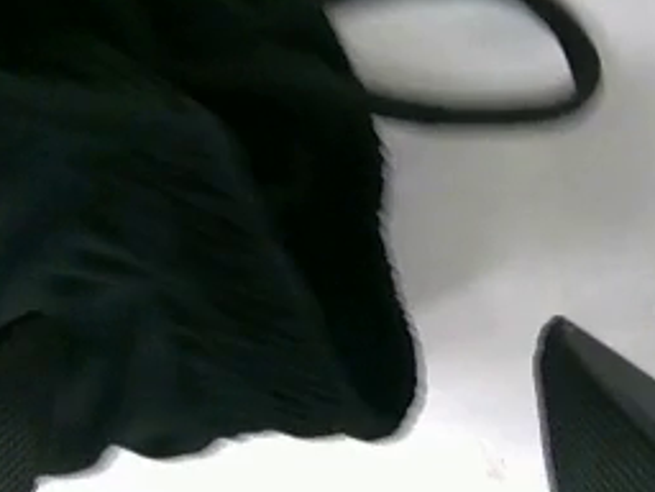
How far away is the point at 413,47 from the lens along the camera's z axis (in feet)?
0.68

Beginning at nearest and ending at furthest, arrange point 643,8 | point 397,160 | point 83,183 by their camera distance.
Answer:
point 83,183 → point 643,8 → point 397,160

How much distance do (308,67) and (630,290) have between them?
0.10 metres

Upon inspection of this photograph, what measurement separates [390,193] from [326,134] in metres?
0.04

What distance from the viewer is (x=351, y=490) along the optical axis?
0.28m

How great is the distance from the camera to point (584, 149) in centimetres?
21.3

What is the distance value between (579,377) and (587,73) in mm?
97

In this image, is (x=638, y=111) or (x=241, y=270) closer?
(x=241, y=270)

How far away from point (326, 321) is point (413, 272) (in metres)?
0.05

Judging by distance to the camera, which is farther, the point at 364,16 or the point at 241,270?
the point at 364,16

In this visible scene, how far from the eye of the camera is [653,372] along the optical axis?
0.24 meters

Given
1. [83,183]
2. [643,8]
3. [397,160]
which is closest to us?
[83,183]

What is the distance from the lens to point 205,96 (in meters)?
0.18

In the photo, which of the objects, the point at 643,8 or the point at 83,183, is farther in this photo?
the point at 643,8

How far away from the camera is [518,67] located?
20.5 centimetres

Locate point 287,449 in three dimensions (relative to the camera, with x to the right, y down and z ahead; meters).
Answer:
(-0.011, 0.054, 0.270)

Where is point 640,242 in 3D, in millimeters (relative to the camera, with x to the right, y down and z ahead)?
(70, -1, 222)

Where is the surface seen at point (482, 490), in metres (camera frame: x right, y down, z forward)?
(0.041, 0.065, 0.268)

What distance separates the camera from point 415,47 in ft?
0.68

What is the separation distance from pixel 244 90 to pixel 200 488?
0.14m

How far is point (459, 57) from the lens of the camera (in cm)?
20.6

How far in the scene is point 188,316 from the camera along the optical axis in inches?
7.56

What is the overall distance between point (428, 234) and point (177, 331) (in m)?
0.07
